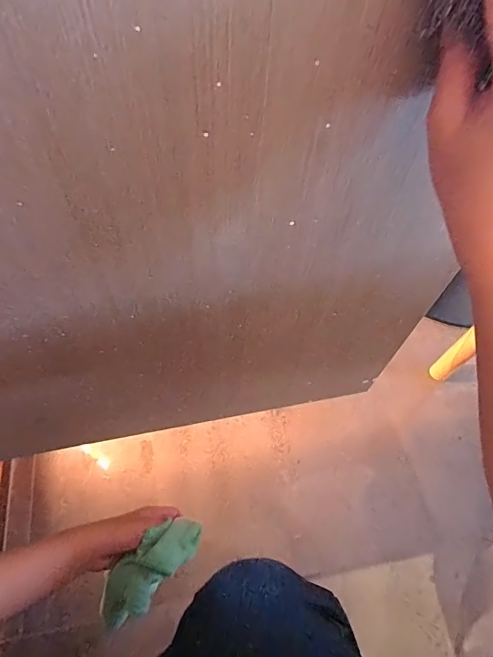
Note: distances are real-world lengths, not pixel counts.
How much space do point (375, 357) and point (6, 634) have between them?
0.696m

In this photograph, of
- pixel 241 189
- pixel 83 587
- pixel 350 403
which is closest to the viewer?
pixel 241 189

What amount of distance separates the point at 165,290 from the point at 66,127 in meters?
0.152

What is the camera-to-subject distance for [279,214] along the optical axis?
0.998ft

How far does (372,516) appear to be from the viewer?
2.458ft

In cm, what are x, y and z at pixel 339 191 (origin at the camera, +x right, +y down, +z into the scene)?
(6.8, -10.0, 29.7)

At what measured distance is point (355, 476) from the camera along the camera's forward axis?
765 millimetres

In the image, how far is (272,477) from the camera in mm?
774

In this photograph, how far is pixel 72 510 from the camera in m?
0.740

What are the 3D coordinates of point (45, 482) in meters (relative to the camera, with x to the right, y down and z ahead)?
(-0.367, 0.281, 0.744)

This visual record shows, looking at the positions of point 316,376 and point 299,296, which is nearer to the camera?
point 299,296

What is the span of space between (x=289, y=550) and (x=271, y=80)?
2.408 ft

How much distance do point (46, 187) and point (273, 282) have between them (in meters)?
0.201

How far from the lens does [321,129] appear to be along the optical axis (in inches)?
9.85

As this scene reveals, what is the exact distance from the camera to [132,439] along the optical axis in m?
0.788

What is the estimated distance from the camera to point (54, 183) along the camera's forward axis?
24.3cm

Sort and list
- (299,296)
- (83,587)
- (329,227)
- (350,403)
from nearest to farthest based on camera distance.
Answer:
(329,227) < (299,296) < (83,587) < (350,403)

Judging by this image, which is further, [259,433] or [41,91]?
[259,433]

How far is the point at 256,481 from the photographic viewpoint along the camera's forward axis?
772 millimetres

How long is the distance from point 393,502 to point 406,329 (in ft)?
1.320

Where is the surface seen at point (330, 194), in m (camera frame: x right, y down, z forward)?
(0.062, -0.098, 0.298)

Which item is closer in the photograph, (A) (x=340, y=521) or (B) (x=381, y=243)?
(B) (x=381, y=243)

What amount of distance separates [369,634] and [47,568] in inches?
20.31
